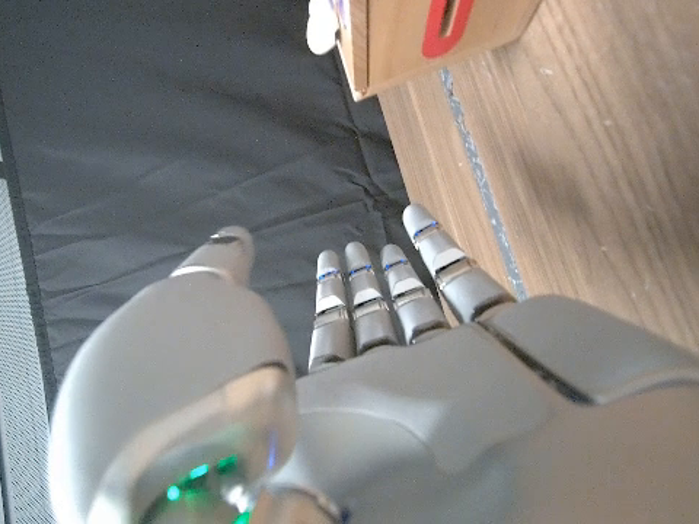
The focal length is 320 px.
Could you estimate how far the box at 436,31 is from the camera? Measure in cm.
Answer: Roughly 16.4 cm
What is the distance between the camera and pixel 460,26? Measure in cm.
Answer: Roughly 16.7 cm
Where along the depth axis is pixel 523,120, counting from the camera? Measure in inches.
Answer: Roughly 7.7 in
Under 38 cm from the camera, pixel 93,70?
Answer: No
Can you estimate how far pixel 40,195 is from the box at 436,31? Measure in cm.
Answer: Roughly 70.1 cm
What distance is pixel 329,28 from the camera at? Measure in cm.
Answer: Roughly 16.9 cm
